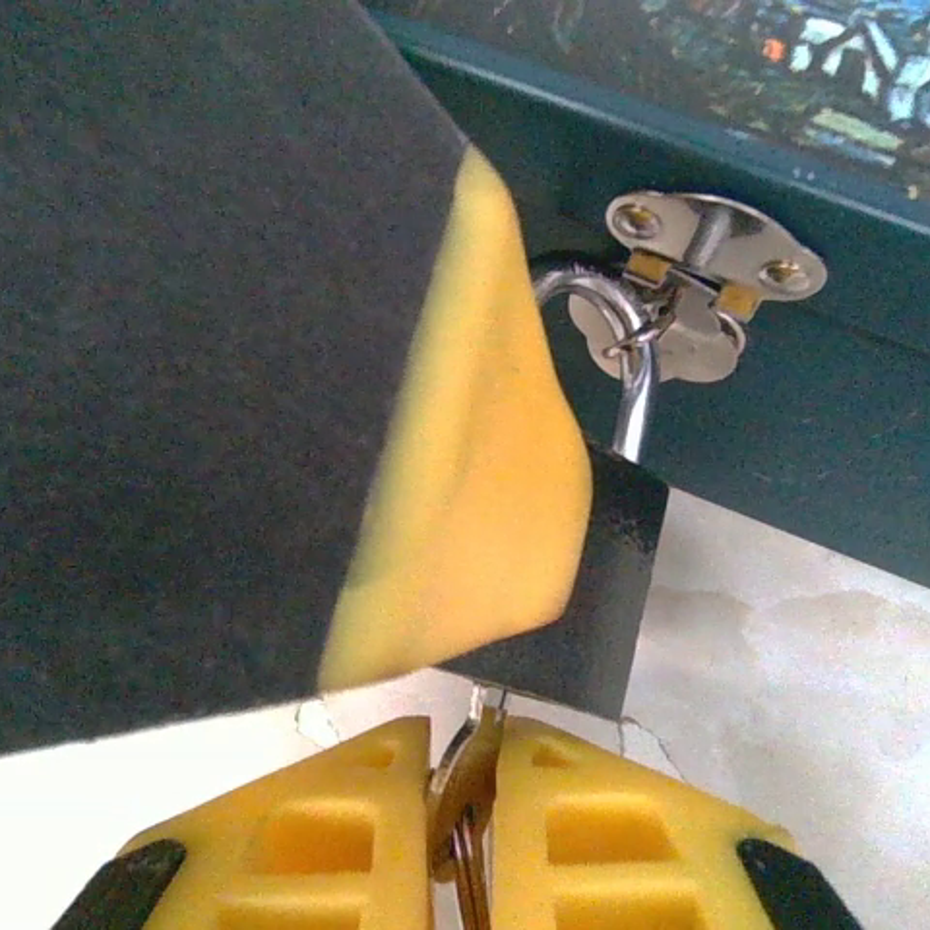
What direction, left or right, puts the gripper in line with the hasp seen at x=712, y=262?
right
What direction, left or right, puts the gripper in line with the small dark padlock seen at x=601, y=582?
right
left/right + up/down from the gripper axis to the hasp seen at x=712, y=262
right: 2.8 centimeters, up: 5.7 centimeters
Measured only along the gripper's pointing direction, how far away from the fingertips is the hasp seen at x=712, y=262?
1.5 centimeters
